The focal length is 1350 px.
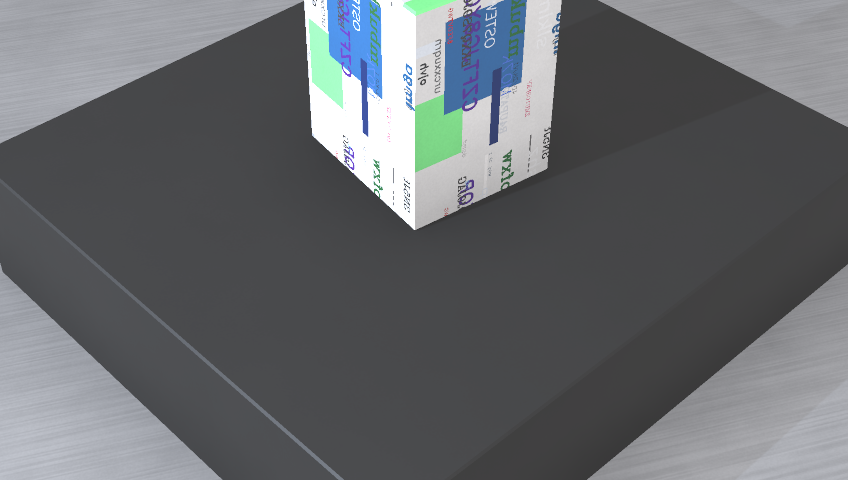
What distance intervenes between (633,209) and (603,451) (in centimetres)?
8.7

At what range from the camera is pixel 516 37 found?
45.0 cm

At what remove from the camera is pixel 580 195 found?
491mm

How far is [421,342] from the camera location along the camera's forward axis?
0.434m

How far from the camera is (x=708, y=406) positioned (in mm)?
495

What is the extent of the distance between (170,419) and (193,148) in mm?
103

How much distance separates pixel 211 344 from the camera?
0.433 m

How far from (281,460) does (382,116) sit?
0.122m

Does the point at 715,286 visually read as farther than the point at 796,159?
No

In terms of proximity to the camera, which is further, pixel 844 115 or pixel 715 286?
pixel 844 115

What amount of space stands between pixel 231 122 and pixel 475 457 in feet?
0.615

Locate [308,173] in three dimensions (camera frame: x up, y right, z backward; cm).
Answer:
(2.5, -4.3, -49.9)

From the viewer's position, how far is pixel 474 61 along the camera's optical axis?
444mm

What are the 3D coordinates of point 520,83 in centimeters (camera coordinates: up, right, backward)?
(5.4, 3.3, -46.4)

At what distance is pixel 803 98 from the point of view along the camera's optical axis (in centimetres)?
64.0

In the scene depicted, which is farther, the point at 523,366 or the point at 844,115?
the point at 844,115

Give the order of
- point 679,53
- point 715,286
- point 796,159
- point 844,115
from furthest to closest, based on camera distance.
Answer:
point 844,115 → point 679,53 → point 796,159 → point 715,286

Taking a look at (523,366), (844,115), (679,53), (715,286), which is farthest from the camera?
(844,115)

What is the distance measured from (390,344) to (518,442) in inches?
2.07

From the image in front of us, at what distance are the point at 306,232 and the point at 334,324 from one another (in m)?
0.047

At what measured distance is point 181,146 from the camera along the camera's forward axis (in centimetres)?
51.1

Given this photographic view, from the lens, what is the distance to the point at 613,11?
58.4 centimetres

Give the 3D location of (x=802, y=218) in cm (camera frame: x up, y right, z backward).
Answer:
(0.8, 13.7, -49.0)
